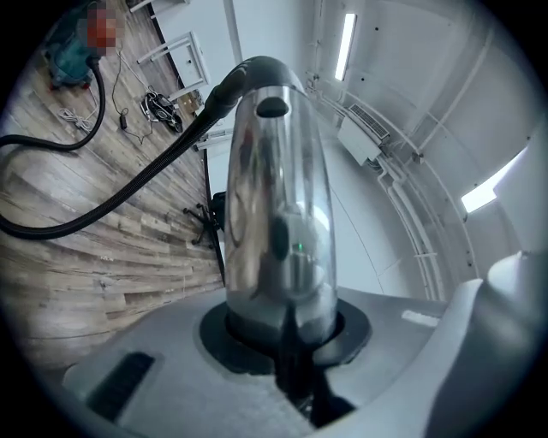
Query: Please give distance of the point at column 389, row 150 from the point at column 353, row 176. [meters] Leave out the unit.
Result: 0.80
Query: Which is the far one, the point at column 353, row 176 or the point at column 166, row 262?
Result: point at column 353, row 176
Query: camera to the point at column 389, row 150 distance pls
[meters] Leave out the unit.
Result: 1.60
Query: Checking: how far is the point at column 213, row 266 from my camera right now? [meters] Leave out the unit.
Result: 1.62
